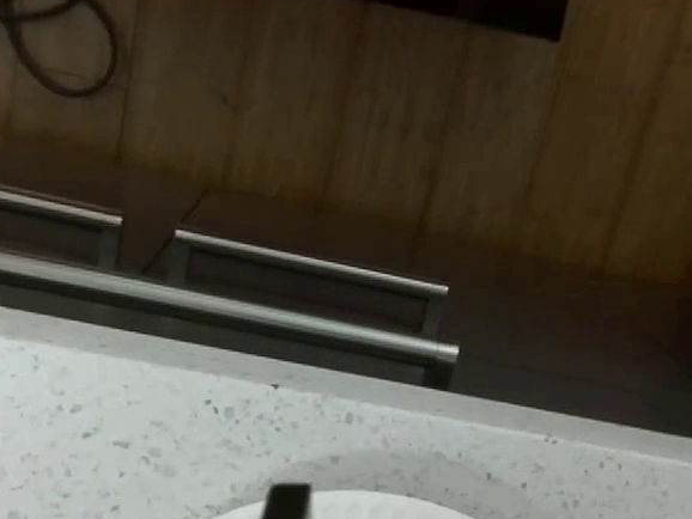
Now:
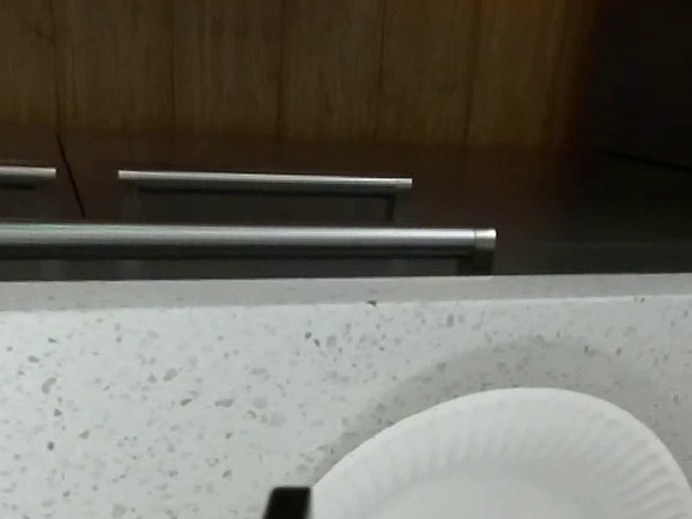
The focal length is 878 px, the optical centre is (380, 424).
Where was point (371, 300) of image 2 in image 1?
[276, 384]
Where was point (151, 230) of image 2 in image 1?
[130, 283]
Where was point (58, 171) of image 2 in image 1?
[126, 221]
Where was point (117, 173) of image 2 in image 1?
[176, 232]
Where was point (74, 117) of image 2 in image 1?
[238, 178]
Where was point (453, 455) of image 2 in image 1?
out of view
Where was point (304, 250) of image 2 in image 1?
[267, 329]
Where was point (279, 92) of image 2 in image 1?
[428, 188]
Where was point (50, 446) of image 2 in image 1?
out of view
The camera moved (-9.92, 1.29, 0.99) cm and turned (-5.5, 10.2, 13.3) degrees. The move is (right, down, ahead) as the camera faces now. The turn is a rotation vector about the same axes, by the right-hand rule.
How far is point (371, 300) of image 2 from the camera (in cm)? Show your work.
Same point in image 1: (276, 384)
Lens distortion: small
Corrected for the turn = (276, 384) rotated by (5.5, -10.2, -13.3) degrees = (95, 341)
Disparity in x = 95 - 371 = -276 px
Pixels from centre = 95 - 380 = -285 px
Depth = (focal length * move right - pixels from centre * move ahead) / disparity = (878 * (-9.92) - (-285) * 0.99) / (-276) = (-8709.76 - (-282.15)) / (-276) = -8427.61 / (-276) = 30.5 cm
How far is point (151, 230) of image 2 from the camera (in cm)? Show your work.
Same point in image 1: (130, 283)
Lens distortion: small
Corrected for the turn = (130, 283) rotated by (5.5, -10.2, -13.3) degrees = (-95, 268)
Disparity in x = -95 - 151 = -246 px
Pixels from centre = -95 - 380 = -475 px
Depth = (focal length * move right - pixels from centre * move ahead) / disparity = (878 * (-9.92) - (-475) * 0.99) / (-246) = (-8709.76 - (-470.25)) / (-246) = -8239.51 / (-246) = 33.5 cm
